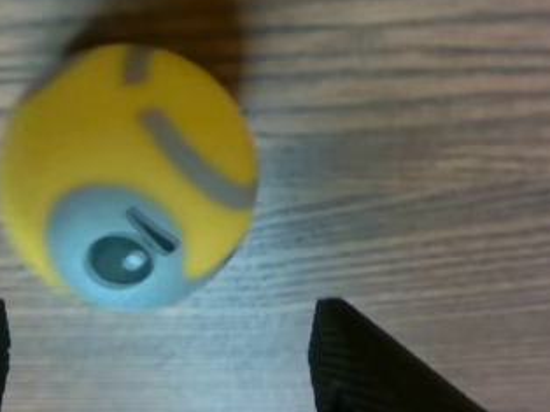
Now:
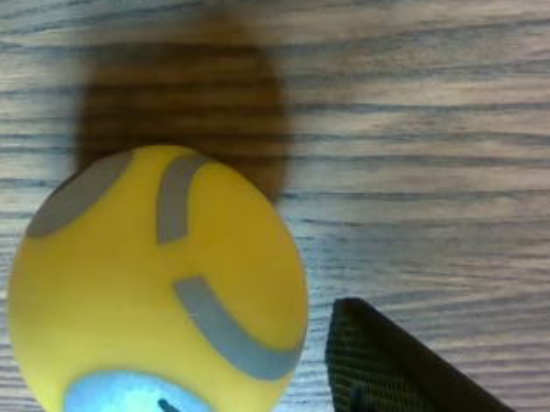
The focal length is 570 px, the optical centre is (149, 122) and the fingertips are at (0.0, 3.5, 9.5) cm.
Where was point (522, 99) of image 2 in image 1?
[436, 14]
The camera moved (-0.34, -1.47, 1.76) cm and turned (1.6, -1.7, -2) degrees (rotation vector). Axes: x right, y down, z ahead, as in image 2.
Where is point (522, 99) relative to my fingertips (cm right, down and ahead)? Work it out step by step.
Same point in image 1: (436, 14)
Lens distortion: small
Corrected for the turn = (436, 14) rotated by (-1.6, 1.7, 2) degrees = (459, 39)
Shift in x = 459 - 522 = -63 px
Pixels from centre = 459 - 149 = 310 px
Depth = (focal length * move right - pixels from centre * move ahead) / shift = (570 * (-0.34) - 310 * 1.76) / (-63) = (-193.8 - 545.6) / (-63) = -739.4 / (-63) = 11.7 cm
Right of the camera = (x - centre x) * depth / focal length = (522 - 149) * 11.7 / 570 = 7.7 cm
Down from the camera = (y - centre y) * depth / focal length = (99 - 122) * 11.7 / 570 = -0.5 cm
From the fingertips = (right, down, depth) - fingertips = (7.7, -0.5, 11.7) - (0.0, 3.5, 9.5) = (7.7, -4.0, 2.2) cm
Between the fingers? no
